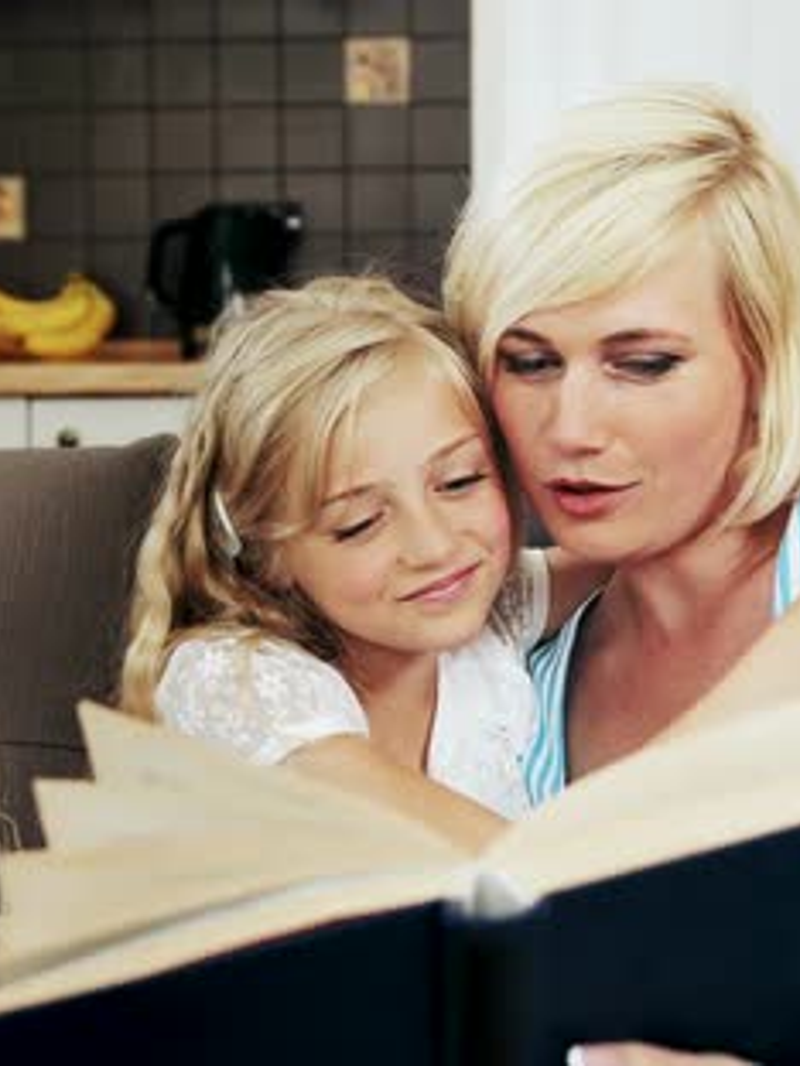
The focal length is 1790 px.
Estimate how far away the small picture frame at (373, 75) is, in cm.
379.5
